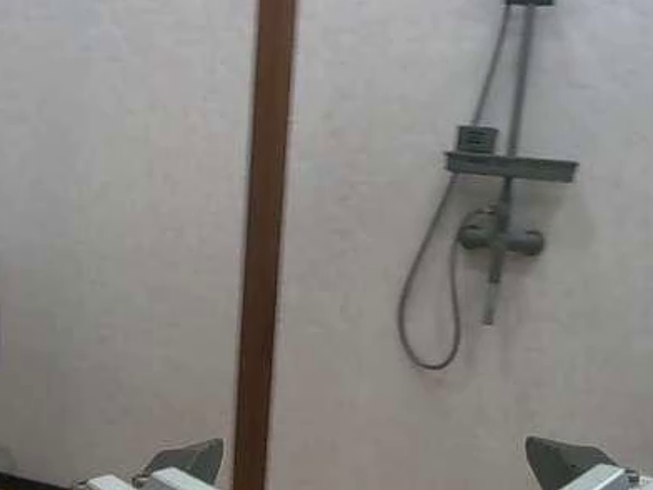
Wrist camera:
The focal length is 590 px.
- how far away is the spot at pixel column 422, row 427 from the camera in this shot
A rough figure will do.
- 136 centimetres
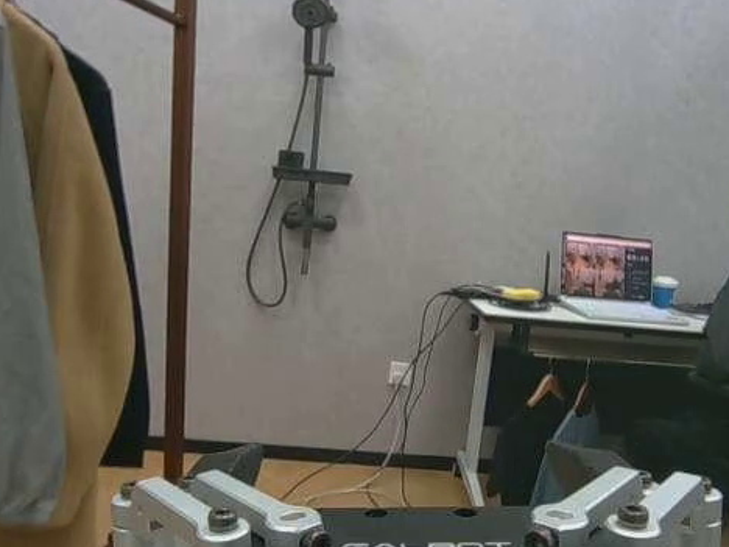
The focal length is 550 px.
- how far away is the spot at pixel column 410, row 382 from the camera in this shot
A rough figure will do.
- 198 centimetres
